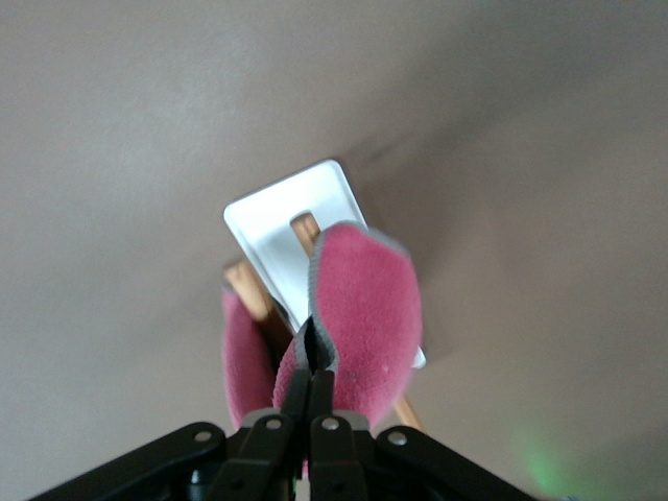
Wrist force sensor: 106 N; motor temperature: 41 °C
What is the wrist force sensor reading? 106 N
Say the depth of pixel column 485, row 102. ~31 centimetres
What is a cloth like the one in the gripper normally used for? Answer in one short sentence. It is normally used for wiping and drying things.
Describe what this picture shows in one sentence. A black gripper holds a pink cloth with grey edging over a white tray and some wooden sticks or handles on a plain greyish-brown surface.
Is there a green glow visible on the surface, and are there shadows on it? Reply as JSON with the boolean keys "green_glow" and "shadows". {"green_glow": true, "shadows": true}
